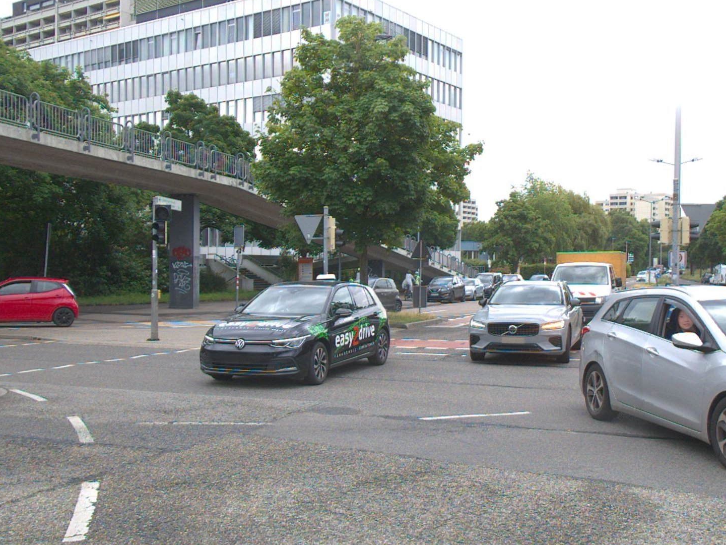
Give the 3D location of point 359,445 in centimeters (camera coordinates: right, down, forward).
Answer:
(-2, 153, 756)

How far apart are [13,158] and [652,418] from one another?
74.6 ft

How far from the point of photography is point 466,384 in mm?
11792

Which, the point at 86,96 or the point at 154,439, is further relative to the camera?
the point at 86,96

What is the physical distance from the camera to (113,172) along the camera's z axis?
29617mm

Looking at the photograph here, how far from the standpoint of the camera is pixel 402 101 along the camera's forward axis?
2414cm

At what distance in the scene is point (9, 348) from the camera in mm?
18179

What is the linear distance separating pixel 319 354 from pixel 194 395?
182 centimetres

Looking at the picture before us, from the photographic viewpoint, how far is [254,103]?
79101 millimetres

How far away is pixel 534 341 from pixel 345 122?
11125 mm

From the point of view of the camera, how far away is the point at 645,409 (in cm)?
808

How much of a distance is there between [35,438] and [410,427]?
366 centimetres

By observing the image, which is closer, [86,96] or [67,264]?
[86,96]

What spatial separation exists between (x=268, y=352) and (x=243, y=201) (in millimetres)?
26662

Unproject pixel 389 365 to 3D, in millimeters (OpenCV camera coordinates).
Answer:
(458, 1555, 14205)

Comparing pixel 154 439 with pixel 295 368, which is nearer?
pixel 154 439

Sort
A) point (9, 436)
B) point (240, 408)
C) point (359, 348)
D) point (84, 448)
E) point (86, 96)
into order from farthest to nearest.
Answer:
point (86, 96), point (359, 348), point (240, 408), point (9, 436), point (84, 448)

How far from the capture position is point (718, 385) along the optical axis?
6677mm

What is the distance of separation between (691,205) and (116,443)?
1473 centimetres

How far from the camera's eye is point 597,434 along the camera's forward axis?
26.7 ft

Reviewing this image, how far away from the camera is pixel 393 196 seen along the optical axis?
81.3 ft

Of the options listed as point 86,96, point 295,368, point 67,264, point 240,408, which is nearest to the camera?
point 240,408

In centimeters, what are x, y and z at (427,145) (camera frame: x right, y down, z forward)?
(197, -366, 2461)
